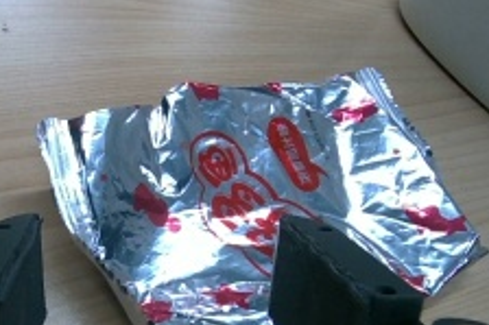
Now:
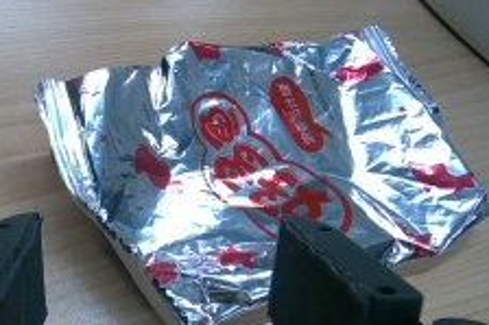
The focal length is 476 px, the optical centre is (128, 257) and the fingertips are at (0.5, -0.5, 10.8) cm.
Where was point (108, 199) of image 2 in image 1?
[106, 237]
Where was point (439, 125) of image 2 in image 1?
[433, 168]
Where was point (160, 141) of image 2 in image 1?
[159, 179]
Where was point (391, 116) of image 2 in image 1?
[386, 158]
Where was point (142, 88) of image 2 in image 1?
[143, 127]
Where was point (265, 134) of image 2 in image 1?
[262, 173]
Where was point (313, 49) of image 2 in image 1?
[310, 90]
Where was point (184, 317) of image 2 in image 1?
out of view
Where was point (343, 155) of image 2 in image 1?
[339, 195]
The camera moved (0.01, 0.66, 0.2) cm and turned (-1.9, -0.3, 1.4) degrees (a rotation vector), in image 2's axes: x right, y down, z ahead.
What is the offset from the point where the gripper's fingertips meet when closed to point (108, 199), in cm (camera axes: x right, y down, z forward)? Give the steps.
Match in image 1: (106, 237)
Lens distortion: small
With the camera's turn undone = (106, 237) rotated by (1.9, 0.3, -1.4) degrees = (108, 222)
Disparity in y = 222 - 199 = 23 px
Pixels from centre = 222 - 257 = -35 px
Depth = (focal length * move down - pixels from centre * move ahead) / disparity = (476 * 0.66 - (-35) * 0.2) / 23 = (314.16 - (-7)) / 23 = 321.16 / 23 = 14.0 cm
Right of the camera = (x - centre x) * depth / focal length = (108 - 128) * 14.0 / 476 = -0.6 cm
Down from the camera = (y - centre y) * depth / focal length = (199 - 257) * 14.0 / 476 = -1.7 cm
Offset = (right, down, depth) - fingertips = (-0.6, -1.7, 14.0) - (0.5, -0.5, 10.8) = (-1.1, -1.2, 3.2) cm
Between the fingers? no
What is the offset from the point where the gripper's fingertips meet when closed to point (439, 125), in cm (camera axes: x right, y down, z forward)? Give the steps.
Match in image 1: (433, 168)
Lens distortion: small
With the camera's turn undone = (433, 168) rotated by (1.9, 0.3, -1.4) degrees = (436, 144)
Disparity in y = 144 - 125 = 19 px
Pixels from centre = 144 - 257 = -113 px
Depth = (focal length * move down - pixels from centre * move ahead) / disparity = (476 * 0.66 - (-113) * 0.2) / 19 = (314.16 - (-22.6)) / 19 = 336.76 / 19 = 17.7 cm
Right of the camera ~ 11.7 cm
Down from the camera ~ -5.0 cm
Offset = (right, down, depth) - fingertips = (11.7, -5.0, 17.7) - (0.5, -0.5, 10.8) = (11.2, -4.5, 6.9) cm
Between the fingers? no
